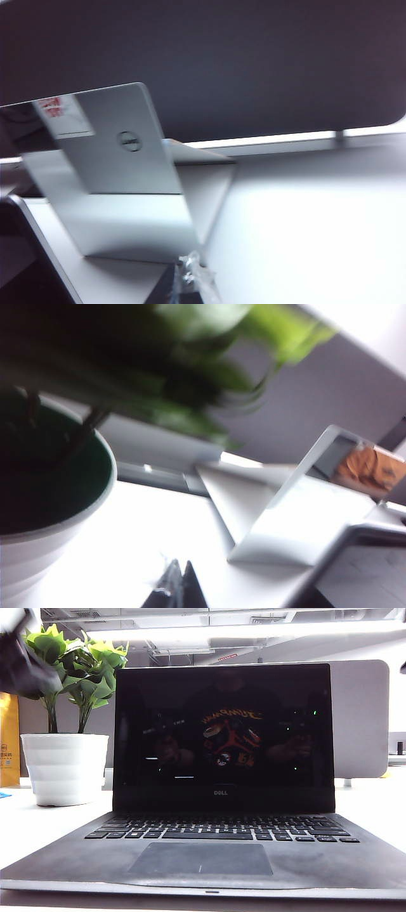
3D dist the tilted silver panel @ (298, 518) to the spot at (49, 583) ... 0.304 m
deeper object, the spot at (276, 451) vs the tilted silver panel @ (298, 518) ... the spot at (276, 451)
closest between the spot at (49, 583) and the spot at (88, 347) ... the spot at (88, 347)
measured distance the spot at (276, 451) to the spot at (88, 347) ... 0.608 m
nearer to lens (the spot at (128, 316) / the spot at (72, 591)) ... the spot at (128, 316)
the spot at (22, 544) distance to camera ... 0.155 m
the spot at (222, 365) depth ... 0.167 m
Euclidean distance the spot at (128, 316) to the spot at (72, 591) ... 0.266 m
